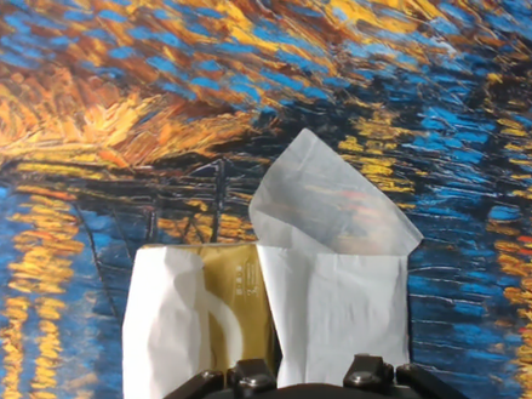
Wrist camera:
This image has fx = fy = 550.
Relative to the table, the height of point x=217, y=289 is 5.6 centimetres.
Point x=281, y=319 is 4.8 centimetres above the table.
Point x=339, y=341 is 2.2 centimetres above the table.
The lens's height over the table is 42.6 centimetres.
